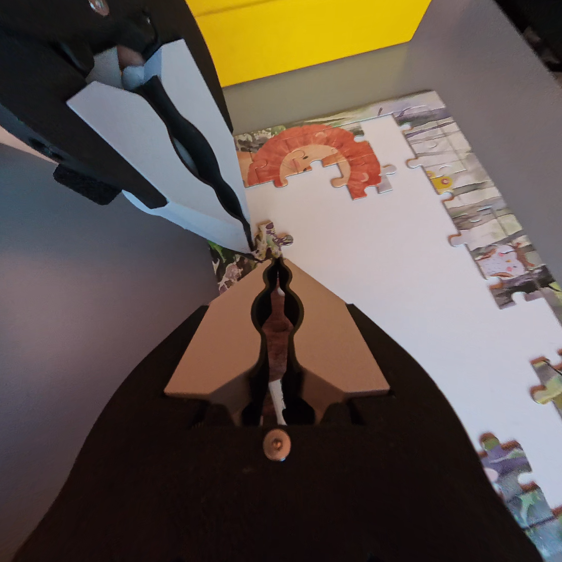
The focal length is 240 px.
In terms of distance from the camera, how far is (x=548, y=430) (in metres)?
0.13

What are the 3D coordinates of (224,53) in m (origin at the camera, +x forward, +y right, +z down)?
(0.179, -0.043, -0.173)

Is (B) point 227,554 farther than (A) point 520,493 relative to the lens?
No

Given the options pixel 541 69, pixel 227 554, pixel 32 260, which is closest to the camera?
pixel 227 554

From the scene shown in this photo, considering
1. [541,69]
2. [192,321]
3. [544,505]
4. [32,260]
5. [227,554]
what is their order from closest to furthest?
[227,554]
[192,321]
[544,505]
[32,260]
[541,69]

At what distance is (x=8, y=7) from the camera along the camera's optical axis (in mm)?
62

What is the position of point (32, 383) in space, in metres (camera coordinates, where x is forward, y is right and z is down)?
(0.142, -0.150, 0.062)

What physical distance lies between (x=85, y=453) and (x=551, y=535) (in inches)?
8.49

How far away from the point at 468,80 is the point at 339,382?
0.29m

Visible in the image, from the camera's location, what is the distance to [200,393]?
6.4 centimetres

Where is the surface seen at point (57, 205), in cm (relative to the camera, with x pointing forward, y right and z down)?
(17.5, -16.5, -5.6)

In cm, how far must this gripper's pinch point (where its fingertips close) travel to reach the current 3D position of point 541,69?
29.4

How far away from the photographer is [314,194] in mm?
177

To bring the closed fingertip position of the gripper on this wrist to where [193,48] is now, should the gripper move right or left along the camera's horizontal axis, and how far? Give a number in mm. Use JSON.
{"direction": "left", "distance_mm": 38}

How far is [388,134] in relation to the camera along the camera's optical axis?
0.19 meters

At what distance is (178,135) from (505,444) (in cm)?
24.0

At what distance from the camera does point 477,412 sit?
13.7 cm

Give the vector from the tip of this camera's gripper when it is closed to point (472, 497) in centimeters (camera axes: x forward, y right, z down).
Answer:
(-10.7, 3.9, 5.5)

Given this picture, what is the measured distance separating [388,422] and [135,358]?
0.481 ft

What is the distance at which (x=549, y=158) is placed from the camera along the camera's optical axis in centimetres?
18.3

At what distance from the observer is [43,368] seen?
14.4cm

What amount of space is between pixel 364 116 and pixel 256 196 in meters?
0.12

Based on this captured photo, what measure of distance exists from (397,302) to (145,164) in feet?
0.51

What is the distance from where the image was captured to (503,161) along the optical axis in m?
0.18

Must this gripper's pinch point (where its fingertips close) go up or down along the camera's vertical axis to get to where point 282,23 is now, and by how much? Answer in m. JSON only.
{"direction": "up", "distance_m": 0.175}

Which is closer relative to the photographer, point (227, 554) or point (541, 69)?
point (227, 554)

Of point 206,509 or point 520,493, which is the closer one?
point 206,509
